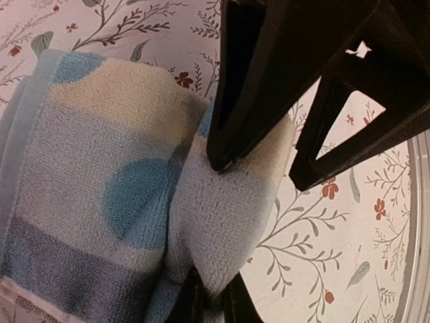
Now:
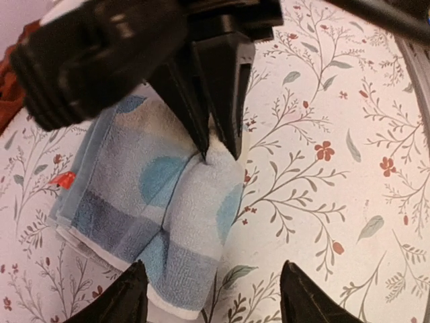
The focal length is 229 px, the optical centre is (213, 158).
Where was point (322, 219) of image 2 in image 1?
[319, 267]
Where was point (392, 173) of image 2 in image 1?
[382, 217]
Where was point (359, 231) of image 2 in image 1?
[349, 279]
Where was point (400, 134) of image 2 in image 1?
[392, 174]
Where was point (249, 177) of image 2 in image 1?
hidden
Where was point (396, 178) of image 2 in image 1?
[385, 222]
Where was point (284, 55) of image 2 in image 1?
hidden
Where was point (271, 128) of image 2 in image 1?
hidden
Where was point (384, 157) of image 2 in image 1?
[378, 199]
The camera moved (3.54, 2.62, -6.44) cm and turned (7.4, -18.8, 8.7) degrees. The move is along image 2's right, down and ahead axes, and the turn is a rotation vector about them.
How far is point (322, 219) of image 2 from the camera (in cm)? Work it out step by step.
In image 1: (319, 267)
Lens distortion: too large to triangulate
Estimated depth ≈ 15.1 cm
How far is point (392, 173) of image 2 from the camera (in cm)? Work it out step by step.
In image 1: (382, 217)
Lens distortion: too large to triangulate
Estimated depth ≈ 15.6 cm
